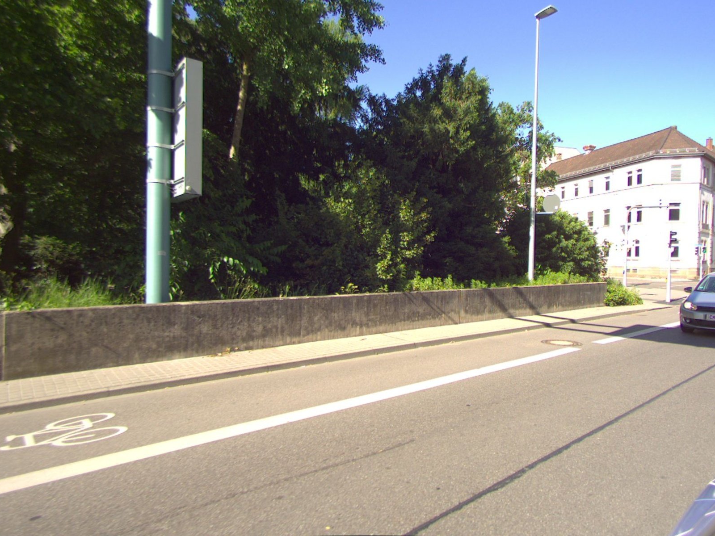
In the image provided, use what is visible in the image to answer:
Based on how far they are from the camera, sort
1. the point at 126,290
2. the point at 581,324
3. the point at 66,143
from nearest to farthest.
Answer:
the point at 126,290
the point at 66,143
the point at 581,324

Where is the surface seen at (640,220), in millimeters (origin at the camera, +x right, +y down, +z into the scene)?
(30107, -4878, 46382)

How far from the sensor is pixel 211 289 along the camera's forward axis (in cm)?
856

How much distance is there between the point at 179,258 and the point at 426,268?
7033 mm

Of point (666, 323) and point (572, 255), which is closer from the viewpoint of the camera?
point (666, 323)

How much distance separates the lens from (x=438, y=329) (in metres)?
9.52

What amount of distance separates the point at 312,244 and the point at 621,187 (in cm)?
4943

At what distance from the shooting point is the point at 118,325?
6066 millimetres

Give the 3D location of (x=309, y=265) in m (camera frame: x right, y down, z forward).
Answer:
(-1.08, -0.05, 9.95)

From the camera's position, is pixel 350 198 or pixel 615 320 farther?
pixel 615 320

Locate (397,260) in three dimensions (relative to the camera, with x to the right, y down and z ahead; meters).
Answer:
(0.95, -0.17, 10.52)

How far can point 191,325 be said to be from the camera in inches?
261

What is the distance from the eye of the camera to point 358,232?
396 inches

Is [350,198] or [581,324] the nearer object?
[350,198]

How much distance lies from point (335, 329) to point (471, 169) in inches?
290

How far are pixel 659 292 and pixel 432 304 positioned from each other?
19427 millimetres

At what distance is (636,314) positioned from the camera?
14.0 metres

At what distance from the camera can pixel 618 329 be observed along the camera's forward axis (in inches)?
410

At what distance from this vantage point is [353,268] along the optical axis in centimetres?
994

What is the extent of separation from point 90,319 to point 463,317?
7713 millimetres

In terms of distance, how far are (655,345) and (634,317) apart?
534cm

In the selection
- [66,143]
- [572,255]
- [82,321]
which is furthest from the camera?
[572,255]

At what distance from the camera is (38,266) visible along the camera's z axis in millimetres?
13809
